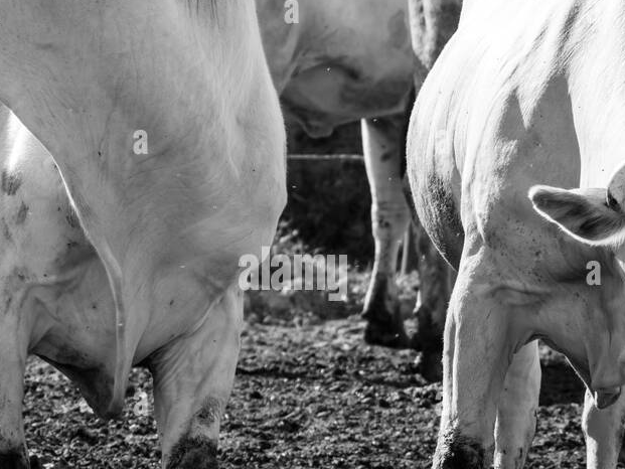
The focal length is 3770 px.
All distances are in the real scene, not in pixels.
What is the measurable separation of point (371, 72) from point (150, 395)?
136 inches

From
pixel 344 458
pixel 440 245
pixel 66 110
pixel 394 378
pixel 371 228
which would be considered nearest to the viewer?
pixel 66 110

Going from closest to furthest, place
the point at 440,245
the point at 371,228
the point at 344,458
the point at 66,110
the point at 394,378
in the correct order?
the point at 66,110 → the point at 440,245 → the point at 344,458 → the point at 394,378 → the point at 371,228

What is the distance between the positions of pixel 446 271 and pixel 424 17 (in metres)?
2.80

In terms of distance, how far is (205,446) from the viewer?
35.9 ft

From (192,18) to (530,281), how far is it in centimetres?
133

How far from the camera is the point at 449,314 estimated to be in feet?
37.6

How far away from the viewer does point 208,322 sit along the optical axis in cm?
1113

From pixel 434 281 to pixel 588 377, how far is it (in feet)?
31.8

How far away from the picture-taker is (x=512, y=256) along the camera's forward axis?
435 inches

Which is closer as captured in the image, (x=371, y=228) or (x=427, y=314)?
(x=427, y=314)

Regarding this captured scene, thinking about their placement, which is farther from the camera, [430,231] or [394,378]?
[394,378]

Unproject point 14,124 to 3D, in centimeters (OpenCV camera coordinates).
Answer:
(-85, -32, 1078)

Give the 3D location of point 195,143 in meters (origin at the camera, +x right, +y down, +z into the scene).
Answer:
(-0.32, -0.25, 10.41)

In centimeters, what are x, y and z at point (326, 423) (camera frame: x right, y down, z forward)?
(7, 90, 1798)

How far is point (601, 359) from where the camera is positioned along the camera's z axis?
11012 millimetres

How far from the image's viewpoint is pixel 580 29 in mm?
11236

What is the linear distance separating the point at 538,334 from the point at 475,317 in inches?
11.0

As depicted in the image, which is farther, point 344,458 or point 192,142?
point 344,458

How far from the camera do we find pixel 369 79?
21776 millimetres

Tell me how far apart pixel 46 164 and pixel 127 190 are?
0.87 feet

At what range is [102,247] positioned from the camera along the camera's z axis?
1031 cm

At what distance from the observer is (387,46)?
857 inches
